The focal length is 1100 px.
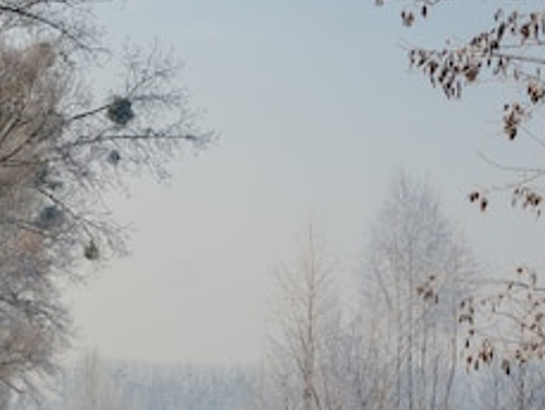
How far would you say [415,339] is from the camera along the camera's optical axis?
73.0ft

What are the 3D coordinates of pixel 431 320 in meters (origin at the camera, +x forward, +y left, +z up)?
(22.33, -3.27, -2.36)

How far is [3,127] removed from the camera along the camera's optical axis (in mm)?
21141

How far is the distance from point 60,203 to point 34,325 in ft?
8.62

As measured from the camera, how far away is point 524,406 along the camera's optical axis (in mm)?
21233

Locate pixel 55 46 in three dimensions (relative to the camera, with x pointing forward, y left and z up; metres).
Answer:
(21.37, 3.91, 2.86)

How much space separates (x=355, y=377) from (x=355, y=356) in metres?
1.09

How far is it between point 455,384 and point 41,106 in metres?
9.74

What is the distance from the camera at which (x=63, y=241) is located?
80.8 ft

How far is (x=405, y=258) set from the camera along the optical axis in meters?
24.9

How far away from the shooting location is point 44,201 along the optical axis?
24524mm

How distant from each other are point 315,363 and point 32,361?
30.5ft

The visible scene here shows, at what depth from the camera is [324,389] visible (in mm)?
14571

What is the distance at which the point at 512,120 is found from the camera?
634 centimetres

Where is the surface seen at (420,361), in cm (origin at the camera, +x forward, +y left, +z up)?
(2205, -299, -316)

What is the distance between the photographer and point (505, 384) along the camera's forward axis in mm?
23129
